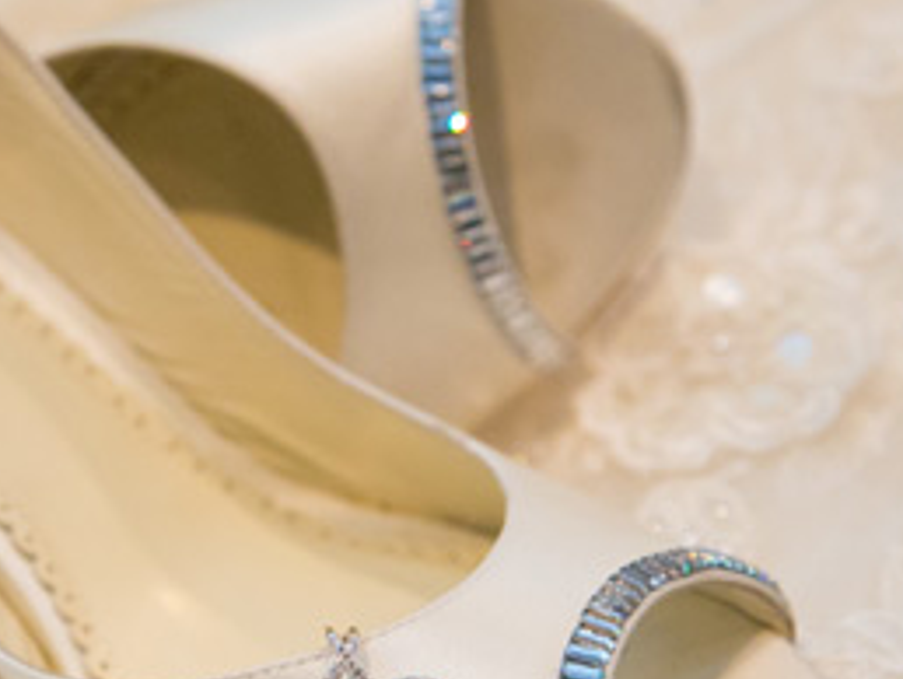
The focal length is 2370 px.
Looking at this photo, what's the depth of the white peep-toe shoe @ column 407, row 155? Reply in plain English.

The camera is 34.0 centimeters from the white peep-toe shoe @ column 407, row 155.

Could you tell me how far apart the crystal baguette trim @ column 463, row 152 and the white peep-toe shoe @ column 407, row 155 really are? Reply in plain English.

About 0.8 centimeters apart.

